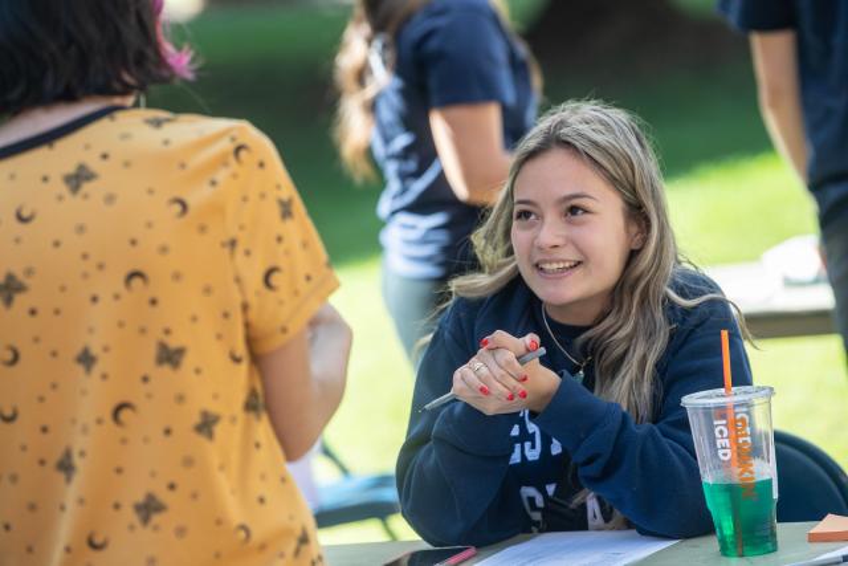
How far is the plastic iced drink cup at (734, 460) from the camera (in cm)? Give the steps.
Opposite edges: (722, 388), (741, 557)
Physical span: about 25.0 cm
Span in pixels = sqrt((741 - 722)^2 + (557 - 388)^2) = 170 px
Focal length: about 2980 px
Depth = focal length * physical span / span in pixels = 2980 * 25.0 / 170 = 438.2 cm
